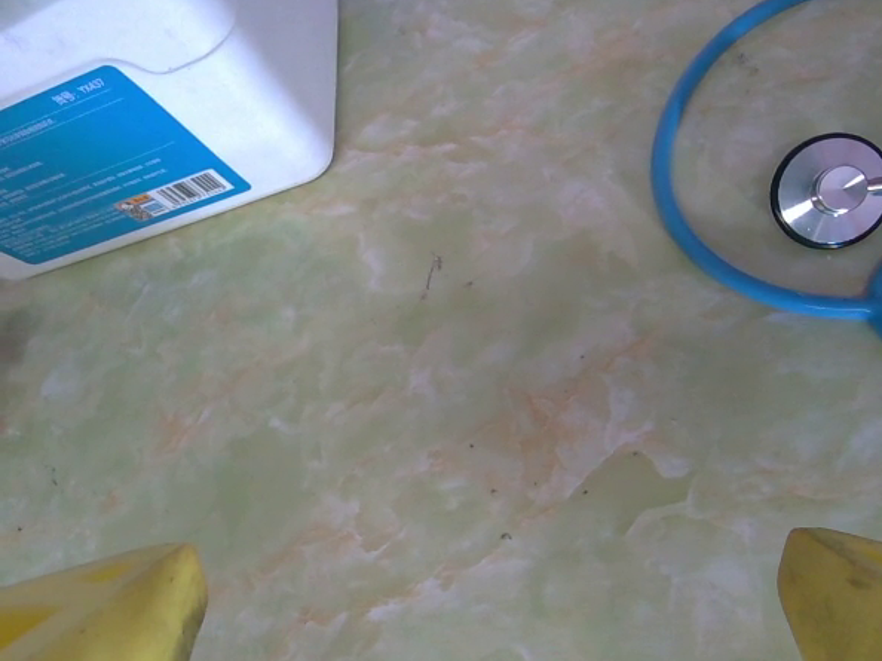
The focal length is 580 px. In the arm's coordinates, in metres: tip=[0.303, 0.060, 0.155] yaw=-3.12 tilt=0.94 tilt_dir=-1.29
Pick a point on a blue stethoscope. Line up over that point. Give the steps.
Blue stethoscope: at (836, 184)
Spot straight below the gripper: (618, 599)
Gap right in the picture ≈ 0.106 m
Gap up in the picture ≈ 0.144 m
Picture right, in the arm's axes = (cos(yaw), sin(yaw)) = (cos(-3.12), sin(-3.12)) = (-1.000, -0.022)
Picture up, in the arm's axes = (-sin(yaw), cos(yaw)) = (0.022, -1.000)
Move = gap right × picture right + gap up × picture up = 0.106 × (-1.000, -0.022) + 0.144 × (0.022, -1.000) = (-0.103, -0.146) m
Goal = tip + move = (0.303, 0.060) + (-0.103, -0.146) = (0.200, -0.086) m
Distance to move = √((-0.103)² + (-0.146)²) = 0.179 m
Lined up already (within 0.02 m)? 0.179 ≥ 0.02, so no
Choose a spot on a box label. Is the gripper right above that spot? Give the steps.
Box label: at (100, 165)
Spot straight below the gripper: (618, 599)
Gap right in the picture ≈ -0.243 m
Gap up in the picture ≈ 0.221 m
Picture right, in the arm's axes = (cos(yaw), sin(yaw)) = (cos(-3.12), sin(-3.12)) = (-1.000, -0.022)
Picture up, in the arm's axes = (-sin(yaw), cos(yaw)) = (0.022, -1.000)
Move = gap right × picture right + gap up × picture up = -0.243 × (-1.000, -0.022) + 0.221 × (0.022, -1.000) = (0.248, -0.216) m
Goal = tip + move = (0.303, 0.060) + (0.248, -0.216) = (0.551, -0.156) m
Distance to move = √(0.248² + (-0.216)²) = 0.329 m
Lined up (within 0.02 m)? 0.329 ≥ 0.02, so no
